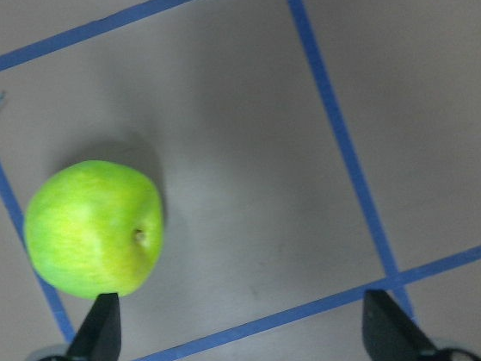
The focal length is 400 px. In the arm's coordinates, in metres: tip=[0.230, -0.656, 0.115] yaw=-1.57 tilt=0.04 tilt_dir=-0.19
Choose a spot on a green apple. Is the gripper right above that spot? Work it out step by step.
Green apple: at (94, 228)
Going straight down, the gripper lands at: (225, 224)
Gap right in the image ≈ -0.075 m
Gap up in the image ≈ 0.014 m
Image right, in the arm's axes = (cos(yaw), sin(yaw)) = (cos(-1.57), sin(-1.57)) = (0.001, -1.000)
Image up, in the arm's axes = (-sin(yaw), cos(yaw)) = (1.000, 0.001)
Move = gap right × image right + gap up × image up = -0.075 × (0.001, -1.000) + 0.014 × (1.000, 0.001) = (0.014, 0.075) m
Goal = tip + move = (0.230, -0.656) + (0.014, 0.075) = (0.244, -0.581) m
Distance to move = √(0.014² + 0.075²) = 0.076 m
Lined up (within 0.02 m)? 0.076 ≥ 0.02, so no
